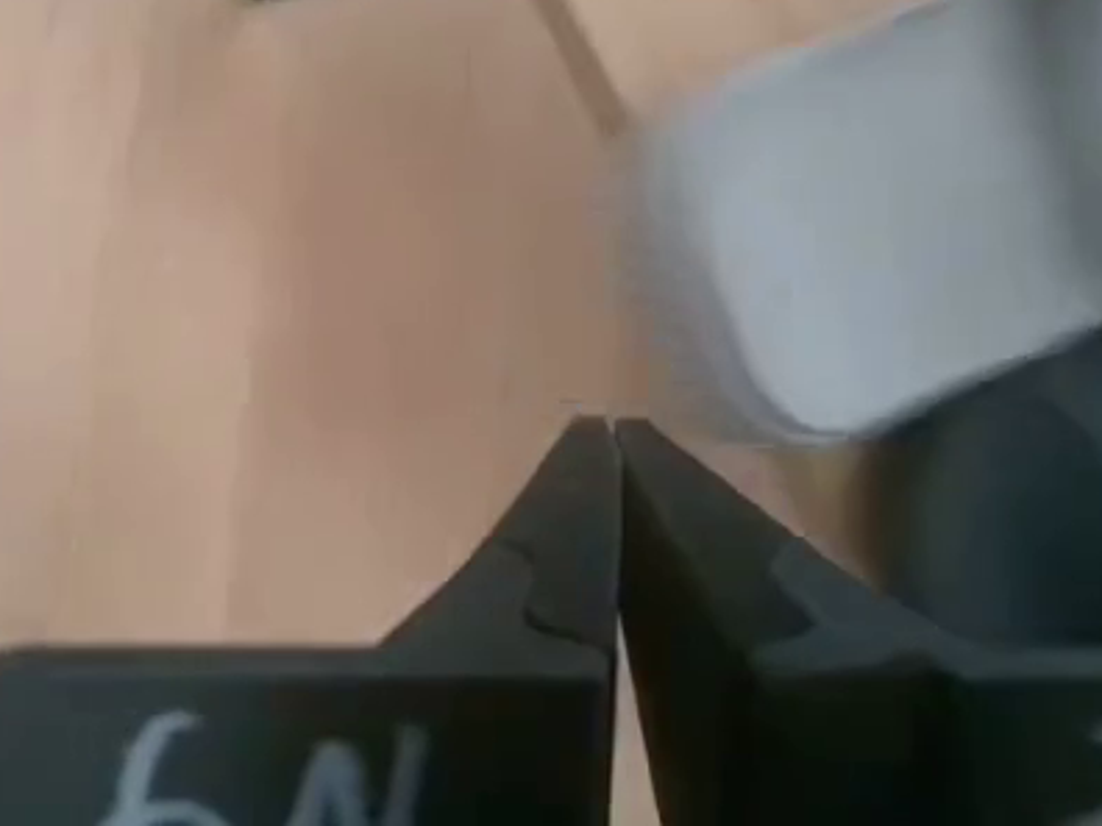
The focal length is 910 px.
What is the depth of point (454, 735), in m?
0.036
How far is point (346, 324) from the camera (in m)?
0.314
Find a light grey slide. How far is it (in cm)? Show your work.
Pixel: (978, 182)
Edges: (906, 13), (1028, 353)
Apparent size = sqrt((1028 - 906)^2 + (353 - 13)^2) = 361 px
Physical size ≈ 8.4 cm
Depth = focal length * physical size / apparent size = 910 * 8.4 / 361 = 21.2 cm
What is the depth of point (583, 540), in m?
0.074
